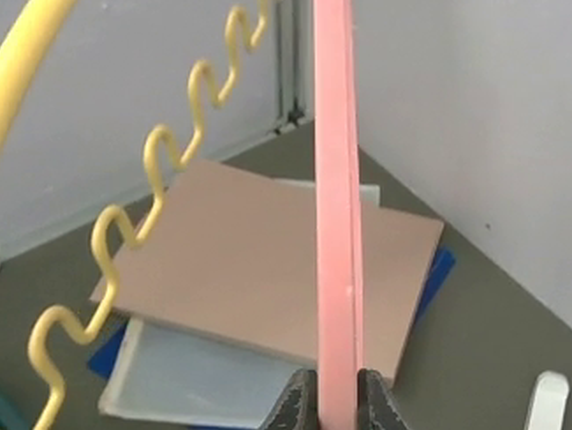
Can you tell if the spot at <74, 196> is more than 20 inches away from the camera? Yep
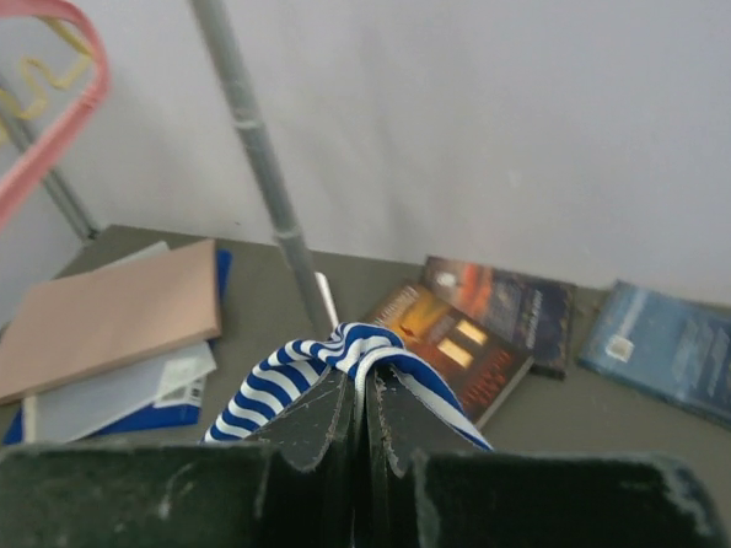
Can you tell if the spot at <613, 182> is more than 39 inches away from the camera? Nope
